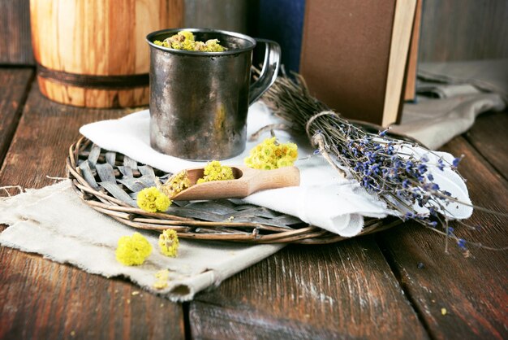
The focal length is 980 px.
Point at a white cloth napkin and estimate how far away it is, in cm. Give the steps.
Pixel: (300, 200)
Endpoints: (86, 125), (469, 213)
Apparent span = √((469 − 86)² + (213 − 125)²) = 393 px
Physical span ≈ 30.2 cm
Depth = focal length × physical span ÷ apparent span = 980 × 30.2 ÷ 393 = 75.3 cm
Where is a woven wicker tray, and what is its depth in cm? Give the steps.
Pixel: (183, 218)
Endpoints: (69, 174), (398, 223)
Apparent span = √((398 − 69)² + (223 − 174)²) = 333 px
Physical span ≈ 24.9 cm
Depth = focal length × physical span ÷ apparent span = 980 × 24.9 ÷ 333 = 73.3 cm
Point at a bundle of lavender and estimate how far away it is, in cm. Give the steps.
Pixel: (378, 160)
Endpoints: (268, 90), (471, 227)
Apparent span = √((471 − 268)² + (227 − 90)²) = 245 px
Physical span ≈ 19.1 cm
Depth = focal length × physical span ÷ apparent span = 980 × 19.1 ÷ 245 = 76.4 cm
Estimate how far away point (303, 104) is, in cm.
89.2
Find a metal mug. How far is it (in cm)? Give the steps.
Pixel: (204, 93)
Endpoints: (164, 152), (247, 37)
Apparent span = √((247 − 164)² + (152 − 37)²) = 142 px
Physical span ≈ 11.7 cm
Depth = focal length × physical span ÷ apparent span = 980 × 11.7 ÷ 142 = 80.7 cm
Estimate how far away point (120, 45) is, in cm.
96.0
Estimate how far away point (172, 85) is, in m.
0.800
